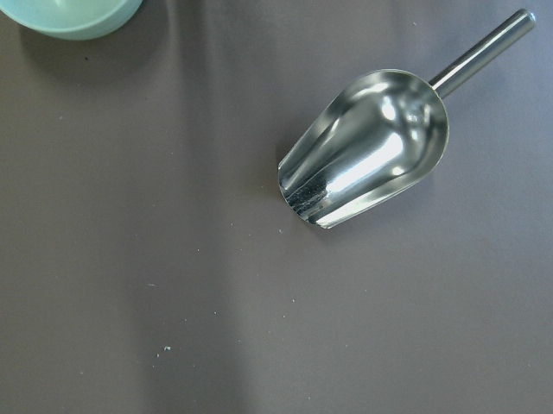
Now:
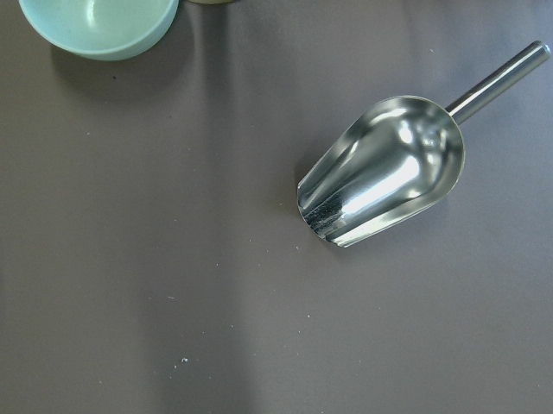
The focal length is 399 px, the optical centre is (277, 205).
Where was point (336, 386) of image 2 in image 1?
[323, 370]
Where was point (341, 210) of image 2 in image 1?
[325, 191]
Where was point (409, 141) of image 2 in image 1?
[393, 118]
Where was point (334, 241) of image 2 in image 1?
[318, 222]
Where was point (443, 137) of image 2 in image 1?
[427, 112]
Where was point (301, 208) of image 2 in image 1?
[283, 189]
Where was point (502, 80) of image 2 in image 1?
[486, 51]
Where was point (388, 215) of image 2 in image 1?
[372, 194]
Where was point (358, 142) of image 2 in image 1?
[339, 119]
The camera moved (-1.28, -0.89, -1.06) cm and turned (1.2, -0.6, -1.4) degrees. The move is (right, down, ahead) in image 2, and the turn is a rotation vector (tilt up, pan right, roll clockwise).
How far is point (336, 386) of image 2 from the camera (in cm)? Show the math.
Same point in image 1: (323, 370)
Lens distortion: small
Corrected for the turn = (323, 370) rotated by (-1.2, 0.6, 1.4) degrees = (323, 381)
Disparity in x = 323 - 336 = -13 px
Pixels from centre = 323 - 277 = 46 px
Depth = (focal length * move right - pixels from centre * move ahead) / disparity = (399 * (-1.28) - 46 * (-1.06)) / (-13) = (-510.72 - (-48.76)) / (-13) = -461.96 / (-13) = 35.5 cm
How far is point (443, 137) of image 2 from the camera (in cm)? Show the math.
Same point in image 1: (427, 112)
Lens distortion: small
Corrected for the turn = (427, 112) rotated by (-1.2, 0.6, 1.4) degrees = (433, 124)
Disparity in y = 124 - 137 = -13 px
Pixels from centre = 124 - 205 = -81 px
Depth = (focal length * move down - pixels from centre * move ahead) / disparity = (399 * (-0.89) - (-81) * (-1.06)) / (-13) = (-355.11 - 85.86) / (-13) = -440.97 / (-13) = 33.9 cm
